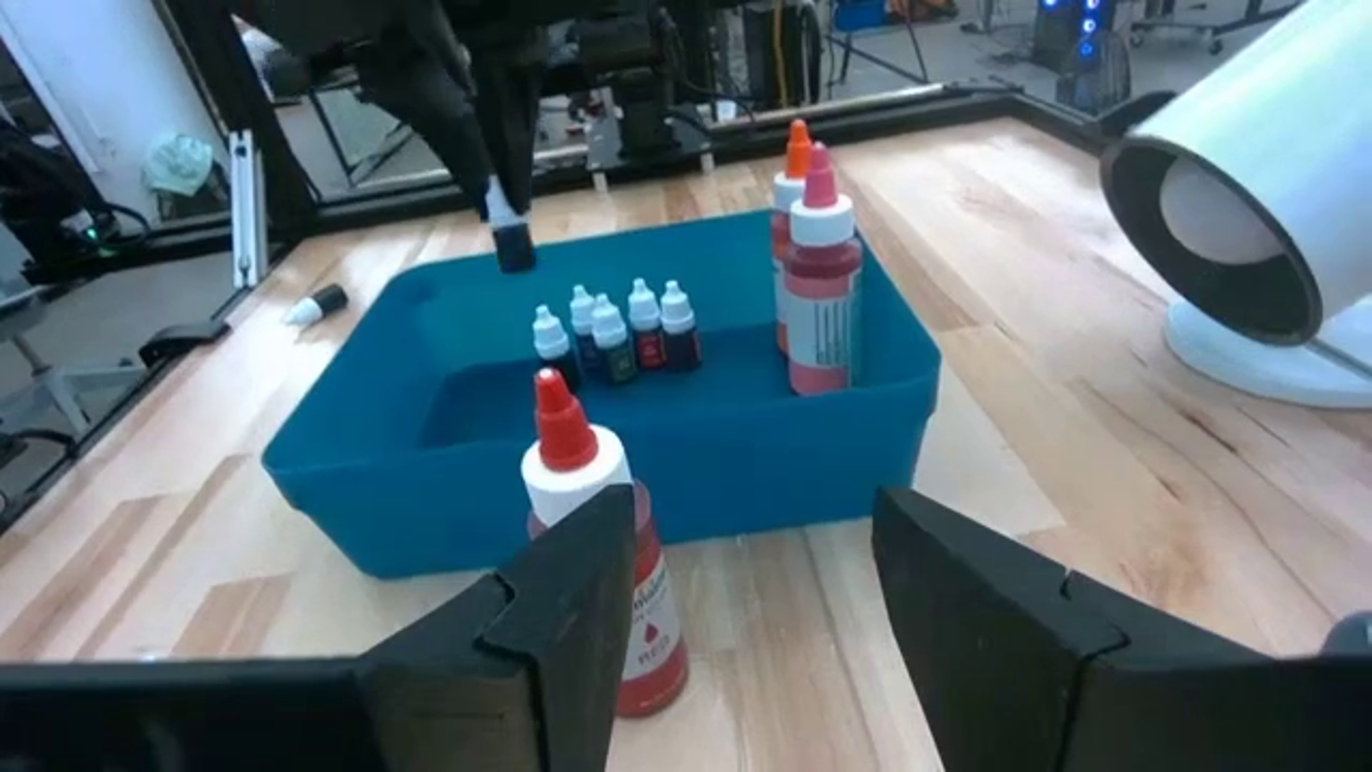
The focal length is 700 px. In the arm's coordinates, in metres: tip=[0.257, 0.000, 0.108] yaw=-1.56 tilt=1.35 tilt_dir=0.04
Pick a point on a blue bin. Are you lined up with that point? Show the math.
Blue bin: at (416, 432)
Going straight down, the gripper lands: below the image
Offset right in the image ≈ -0.170 m
Offset up in the image ≈ 0.213 m
Image right, in the arm's axes = (cos(yaw), sin(yaw)) = (cos(-1.56), sin(-1.56)) = (0.011, -1.000)
Image up, in the arm's axes = (-sin(yaw), cos(yaw)) = (1.000, 0.011)
Move = offset right × image right + offset up × image up = -0.170 × (0.011, -1.000) + 0.213 × (1.000, 0.011) = (0.211, 0.172) m
Target = tip + move = (0.257, 0.000) + (0.211, 0.172) = (0.468, 0.172) m
Length of the move = √(0.211² + 0.172²) = 0.272 m
Lined up (within 0.02 m)? 0.272 ≥ 0.02, so no
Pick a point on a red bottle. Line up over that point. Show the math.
Red bottle: at (826, 247)
Going straight down, the gripper lands: below the image
Offset right in the image ≈ 0.043 m
Offset up in the image ≈ 0.202 m
Image right, in the arm's axes = (cos(yaw), sin(yaw)) = (cos(-1.56), sin(-1.56)) = (0.011, -1.000)
Image up, in the arm's axes = (-sin(yaw), cos(yaw)) = (1.000, 0.011)
Move = offset right × image right + offset up × image up = 0.043 × (0.011, -1.000) + 0.202 × (1.000, 0.011) = (0.202, -0.041) m
Target = tip + move = (0.257, 0.000) + (0.202, -0.041) = (0.459, -0.041) m
Length of the move = √(0.202² + (-0.041)²) = 0.206 m
Already lined up (within 0.02 m)? 0.206 ≥ 0.02, so no
